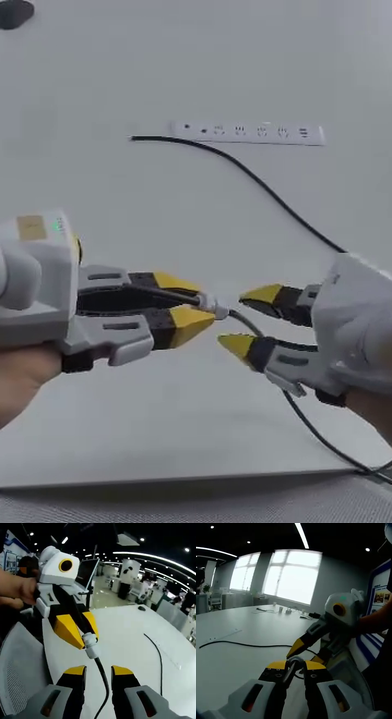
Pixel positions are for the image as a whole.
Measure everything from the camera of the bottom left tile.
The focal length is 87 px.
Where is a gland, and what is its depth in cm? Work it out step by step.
Location: (90, 644)
Endpoints: (87, 632), (94, 658)
Size in pixels = √((94 − 87)² + (658 − 632)²) = 27 px
Actual size ≈ 3.3 cm
Depth = focal length × actual size ÷ size in pixels = 87 × 3.3 ÷ 27 = 10.6 cm
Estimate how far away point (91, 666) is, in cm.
30.5
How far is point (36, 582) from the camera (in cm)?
12.4
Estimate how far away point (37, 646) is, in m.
0.300
